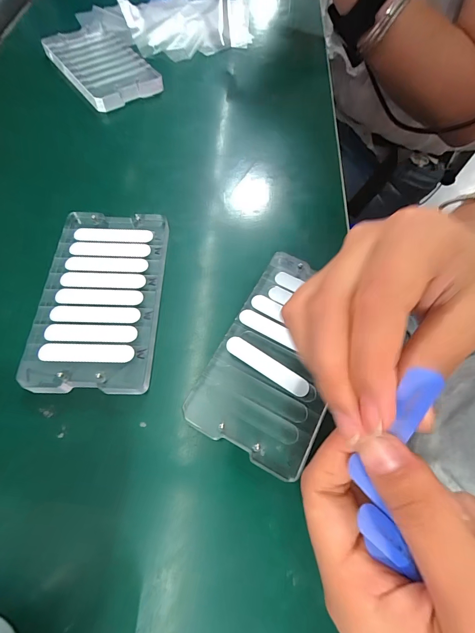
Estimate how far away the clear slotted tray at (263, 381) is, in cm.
18.9
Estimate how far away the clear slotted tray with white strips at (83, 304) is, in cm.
20.2
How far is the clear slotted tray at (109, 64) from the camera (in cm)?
31.3
